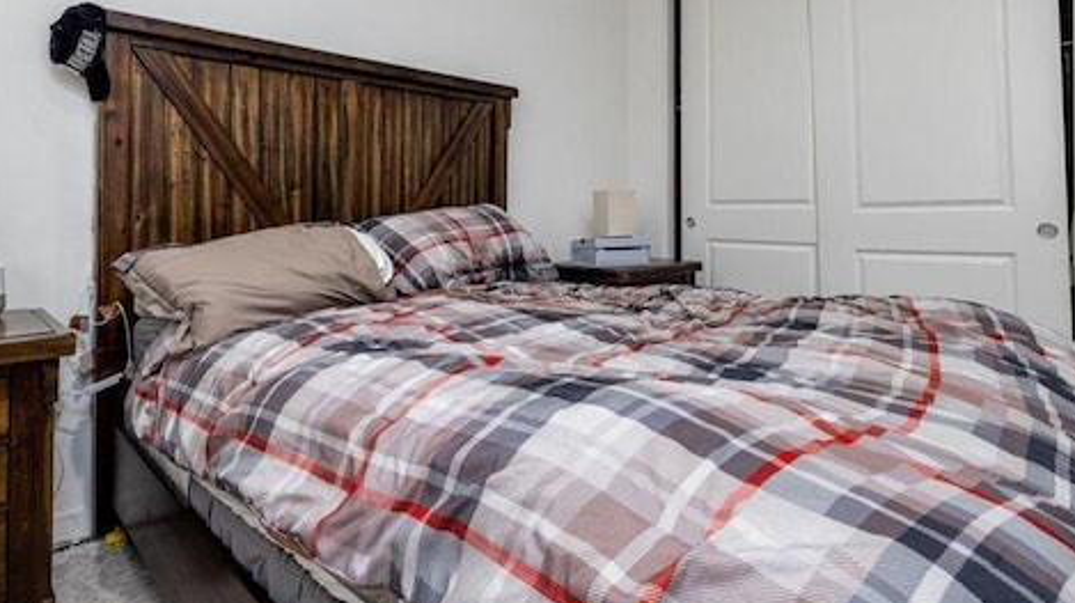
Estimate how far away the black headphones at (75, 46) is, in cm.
173.3
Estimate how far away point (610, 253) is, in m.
3.10
